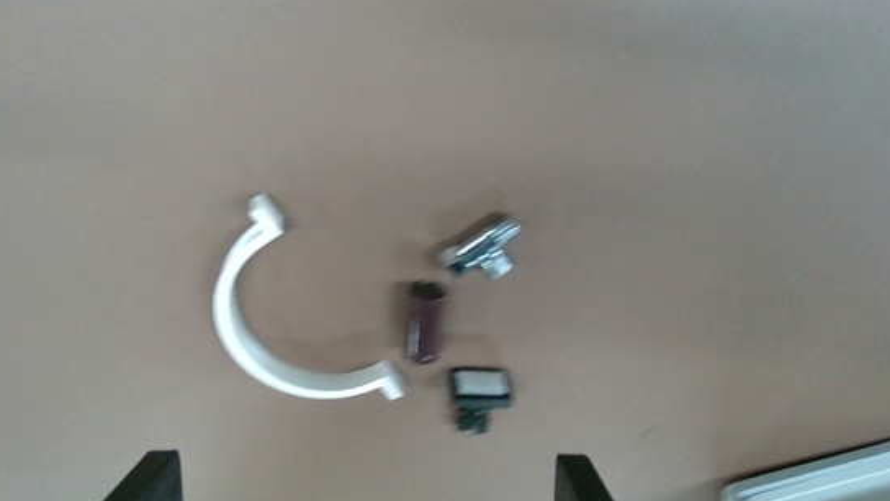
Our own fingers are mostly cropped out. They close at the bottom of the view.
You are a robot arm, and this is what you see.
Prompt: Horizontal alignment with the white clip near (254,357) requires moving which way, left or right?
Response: Looks like left.

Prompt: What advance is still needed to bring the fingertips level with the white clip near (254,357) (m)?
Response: The white clip near (254,357) is 0.338 metres ahead.

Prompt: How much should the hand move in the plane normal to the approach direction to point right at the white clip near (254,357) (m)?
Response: It's 0.113 metres left and 0.054 metres down.

